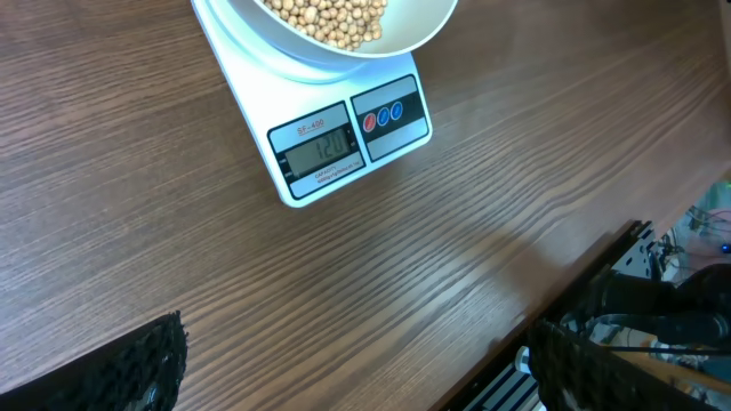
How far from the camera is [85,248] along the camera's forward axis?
227 millimetres

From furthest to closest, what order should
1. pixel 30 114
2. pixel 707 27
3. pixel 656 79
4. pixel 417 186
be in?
pixel 707 27
pixel 656 79
pixel 417 186
pixel 30 114

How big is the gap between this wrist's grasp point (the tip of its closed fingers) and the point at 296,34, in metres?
0.152

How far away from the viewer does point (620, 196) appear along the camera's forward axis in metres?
0.517

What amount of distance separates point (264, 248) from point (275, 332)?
0.067 metres

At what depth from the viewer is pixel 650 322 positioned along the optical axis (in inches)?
15.49

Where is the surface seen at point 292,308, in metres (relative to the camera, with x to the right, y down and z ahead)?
(-0.058, 0.080, 0.292)

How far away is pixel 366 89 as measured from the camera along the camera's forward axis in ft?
0.962

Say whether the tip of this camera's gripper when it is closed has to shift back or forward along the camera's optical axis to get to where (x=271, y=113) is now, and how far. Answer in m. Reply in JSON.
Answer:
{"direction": "forward", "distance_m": 0.162}

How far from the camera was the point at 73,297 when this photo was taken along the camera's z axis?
225 mm

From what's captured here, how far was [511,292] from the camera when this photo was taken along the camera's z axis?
41.3cm

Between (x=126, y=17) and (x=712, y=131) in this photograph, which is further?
(x=712, y=131)

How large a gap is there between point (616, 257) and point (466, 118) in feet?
0.945

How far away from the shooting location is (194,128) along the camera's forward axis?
255 mm

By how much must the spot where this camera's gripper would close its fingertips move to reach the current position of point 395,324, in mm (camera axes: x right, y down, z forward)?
(28, 75, 245)

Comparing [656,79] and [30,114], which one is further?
[656,79]

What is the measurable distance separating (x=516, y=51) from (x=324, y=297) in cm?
33.3

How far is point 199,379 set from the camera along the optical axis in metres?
0.261

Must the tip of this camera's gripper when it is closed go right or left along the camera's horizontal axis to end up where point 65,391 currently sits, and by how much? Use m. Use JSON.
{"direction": "left", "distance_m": 0.048}

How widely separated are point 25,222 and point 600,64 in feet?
1.991

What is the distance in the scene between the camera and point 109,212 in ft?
0.762

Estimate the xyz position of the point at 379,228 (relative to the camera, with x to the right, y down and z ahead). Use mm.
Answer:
(12, 19, 329)

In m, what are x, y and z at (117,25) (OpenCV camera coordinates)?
(-0.157, -0.114, 0.231)

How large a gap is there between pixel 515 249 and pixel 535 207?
5.7cm

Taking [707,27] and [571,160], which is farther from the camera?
[707,27]

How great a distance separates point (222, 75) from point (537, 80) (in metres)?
0.345

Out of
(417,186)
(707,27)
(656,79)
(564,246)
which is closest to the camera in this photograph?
(417,186)
